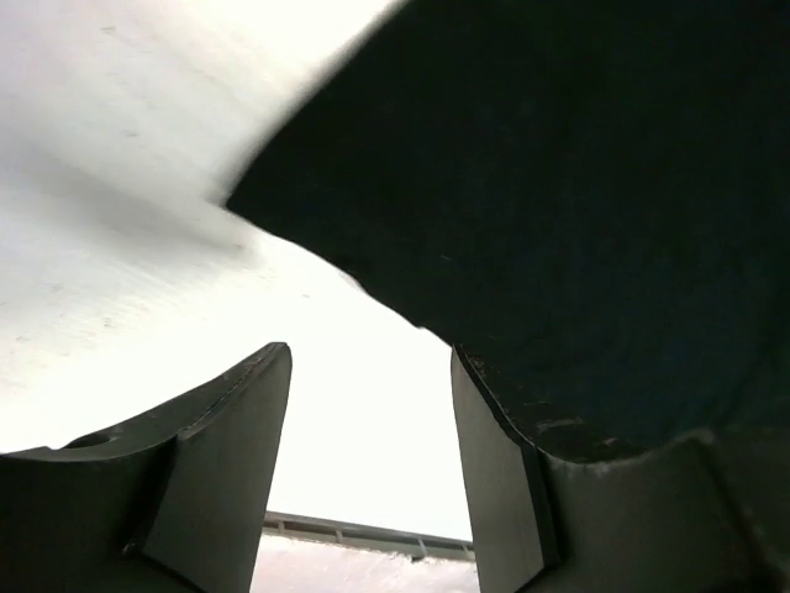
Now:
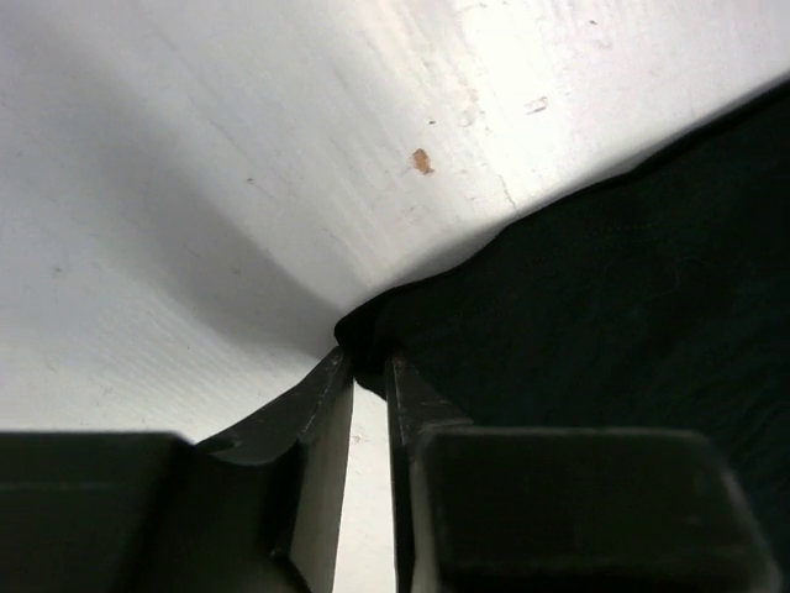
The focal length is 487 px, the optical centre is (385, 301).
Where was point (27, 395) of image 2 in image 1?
out of view
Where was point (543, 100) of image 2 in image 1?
out of view
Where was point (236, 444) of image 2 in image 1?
on the gripper
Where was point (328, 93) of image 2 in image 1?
out of view
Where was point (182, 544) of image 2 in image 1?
on the gripper
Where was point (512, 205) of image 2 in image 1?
[375, 8]
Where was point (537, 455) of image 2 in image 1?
on the gripper
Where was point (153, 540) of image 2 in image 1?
on the gripper
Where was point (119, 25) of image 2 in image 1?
out of view
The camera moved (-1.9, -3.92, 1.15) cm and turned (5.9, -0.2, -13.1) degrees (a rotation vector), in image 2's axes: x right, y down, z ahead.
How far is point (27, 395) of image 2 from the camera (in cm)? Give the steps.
Same point in image 1: out of view, so can't triangulate
Depth by eye ≈ 13.9 cm
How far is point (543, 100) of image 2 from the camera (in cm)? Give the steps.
Same point in image 1: out of view, so can't triangulate
Depth by eye ≈ 11.0 cm
